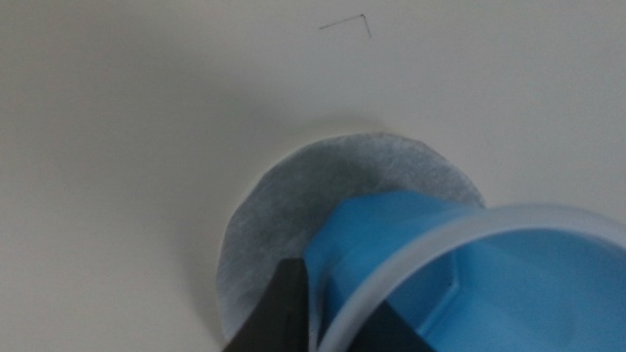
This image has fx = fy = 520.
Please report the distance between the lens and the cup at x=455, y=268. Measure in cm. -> 16.1
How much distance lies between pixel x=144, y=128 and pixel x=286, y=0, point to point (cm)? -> 5.4
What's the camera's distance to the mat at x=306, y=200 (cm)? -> 14.5
